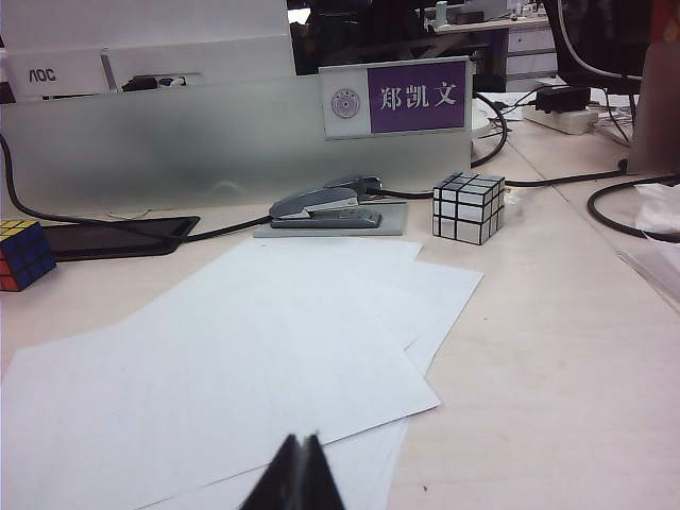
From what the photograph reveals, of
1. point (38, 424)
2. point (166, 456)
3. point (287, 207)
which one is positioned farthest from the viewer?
point (287, 207)

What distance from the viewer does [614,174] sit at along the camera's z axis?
639mm

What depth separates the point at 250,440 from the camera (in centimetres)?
30.3

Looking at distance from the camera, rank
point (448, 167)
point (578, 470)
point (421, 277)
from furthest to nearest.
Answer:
point (448, 167)
point (421, 277)
point (578, 470)

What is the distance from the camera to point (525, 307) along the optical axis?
15.77 inches

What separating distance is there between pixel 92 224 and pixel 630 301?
2.089 feet

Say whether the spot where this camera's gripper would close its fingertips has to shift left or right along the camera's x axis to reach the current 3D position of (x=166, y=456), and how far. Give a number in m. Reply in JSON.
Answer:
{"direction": "left", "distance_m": 0.102}

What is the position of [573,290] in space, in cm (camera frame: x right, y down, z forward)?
(19.4, 3.2, 41.5)

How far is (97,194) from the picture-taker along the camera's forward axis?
700mm

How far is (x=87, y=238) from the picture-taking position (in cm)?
61.5

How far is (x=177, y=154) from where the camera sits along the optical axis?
2.184 feet

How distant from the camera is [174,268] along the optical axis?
526 millimetres

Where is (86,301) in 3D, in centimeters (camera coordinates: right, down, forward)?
(-25.8, 4.7, 48.2)

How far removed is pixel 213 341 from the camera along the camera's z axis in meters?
0.400

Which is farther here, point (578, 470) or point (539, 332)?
point (539, 332)

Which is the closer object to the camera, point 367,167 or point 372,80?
point 372,80

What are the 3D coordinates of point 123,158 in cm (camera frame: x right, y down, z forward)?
(-30.8, -13.1, 67.3)

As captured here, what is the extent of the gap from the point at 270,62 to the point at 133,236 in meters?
0.325

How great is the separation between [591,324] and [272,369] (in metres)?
0.245

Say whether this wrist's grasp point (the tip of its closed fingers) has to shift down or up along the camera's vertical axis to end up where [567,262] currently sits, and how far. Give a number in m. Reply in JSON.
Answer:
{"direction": "up", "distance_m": 0.028}

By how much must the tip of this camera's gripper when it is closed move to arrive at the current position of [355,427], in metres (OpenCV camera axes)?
(0.015, 0.072, 0.208)

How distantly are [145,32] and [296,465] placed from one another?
706 mm

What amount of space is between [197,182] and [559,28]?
0.602 metres

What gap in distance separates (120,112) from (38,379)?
39.4 cm

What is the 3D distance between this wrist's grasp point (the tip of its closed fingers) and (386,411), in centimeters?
23.0

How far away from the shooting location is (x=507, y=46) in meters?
3.615

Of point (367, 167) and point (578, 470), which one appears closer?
point (578, 470)
